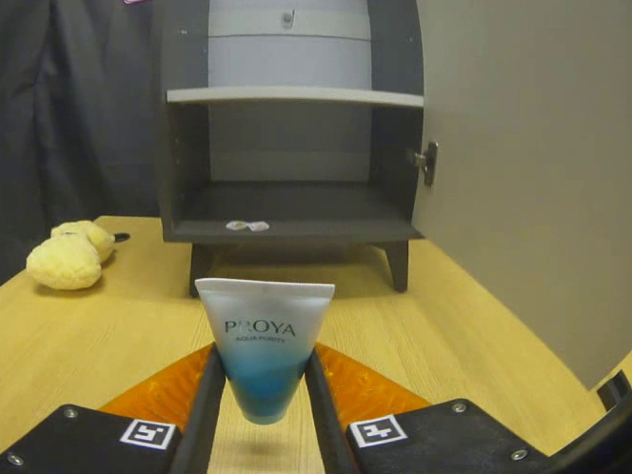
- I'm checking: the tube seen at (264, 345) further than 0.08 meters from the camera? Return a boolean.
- true
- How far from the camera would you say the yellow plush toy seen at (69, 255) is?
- roughly 0.365 meters
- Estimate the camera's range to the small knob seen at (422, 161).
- roughly 0.355 meters
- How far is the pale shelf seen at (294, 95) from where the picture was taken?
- roughly 0.317 meters
